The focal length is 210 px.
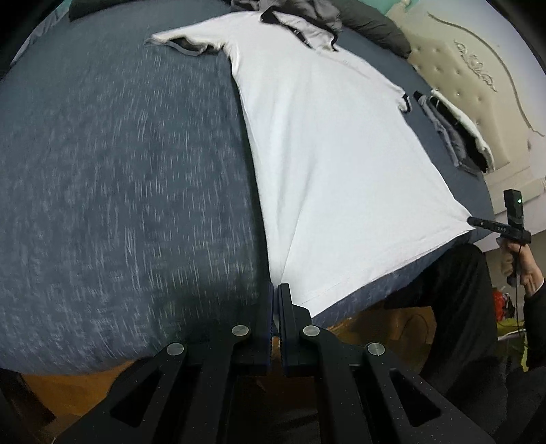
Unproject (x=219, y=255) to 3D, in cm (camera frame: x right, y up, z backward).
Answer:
(-4.6, -2.2, -17.3)

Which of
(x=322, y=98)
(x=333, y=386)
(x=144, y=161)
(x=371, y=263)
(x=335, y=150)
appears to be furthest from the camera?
(x=322, y=98)

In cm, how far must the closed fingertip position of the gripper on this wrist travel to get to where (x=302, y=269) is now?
6.3

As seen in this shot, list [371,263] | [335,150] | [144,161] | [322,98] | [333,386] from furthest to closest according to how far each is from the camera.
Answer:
1. [322,98]
2. [335,150]
3. [371,263]
4. [144,161]
5. [333,386]

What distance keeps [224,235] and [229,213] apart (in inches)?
0.84

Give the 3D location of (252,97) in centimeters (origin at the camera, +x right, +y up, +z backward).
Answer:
(-2.9, 17.8, -24.0)

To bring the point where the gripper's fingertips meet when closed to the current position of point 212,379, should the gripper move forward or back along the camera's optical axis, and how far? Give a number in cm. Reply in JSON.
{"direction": "back", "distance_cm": 8.2}

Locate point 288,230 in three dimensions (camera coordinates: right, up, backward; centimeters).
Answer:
(1.4, -0.1, -19.4)

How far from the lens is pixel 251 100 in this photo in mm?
237

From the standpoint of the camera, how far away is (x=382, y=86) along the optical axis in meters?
0.45

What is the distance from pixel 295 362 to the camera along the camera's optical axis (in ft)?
0.20

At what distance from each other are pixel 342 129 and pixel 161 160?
25.0cm

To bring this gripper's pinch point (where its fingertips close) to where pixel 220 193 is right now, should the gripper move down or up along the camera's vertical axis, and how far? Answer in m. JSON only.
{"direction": "up", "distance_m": 0.069}

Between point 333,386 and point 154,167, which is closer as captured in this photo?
point 333,386

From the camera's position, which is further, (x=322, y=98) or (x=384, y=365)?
(x=322, y=98)

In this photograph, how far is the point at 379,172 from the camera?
0.27m

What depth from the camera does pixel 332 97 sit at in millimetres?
305

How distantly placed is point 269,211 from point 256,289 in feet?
0.23

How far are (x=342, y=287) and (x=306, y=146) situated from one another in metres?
0.16

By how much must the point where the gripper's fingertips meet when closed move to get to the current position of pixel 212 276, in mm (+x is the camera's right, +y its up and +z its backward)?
(-51, -4, -35)

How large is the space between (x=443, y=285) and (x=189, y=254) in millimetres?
485

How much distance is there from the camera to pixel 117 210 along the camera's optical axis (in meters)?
0.15

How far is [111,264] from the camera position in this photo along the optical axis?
0.14 metres

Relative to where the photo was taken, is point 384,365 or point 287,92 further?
point 287,92

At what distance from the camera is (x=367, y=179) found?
0.838 feet

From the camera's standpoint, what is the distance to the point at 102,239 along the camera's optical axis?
0.14 m

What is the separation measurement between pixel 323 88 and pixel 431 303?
51.1cm
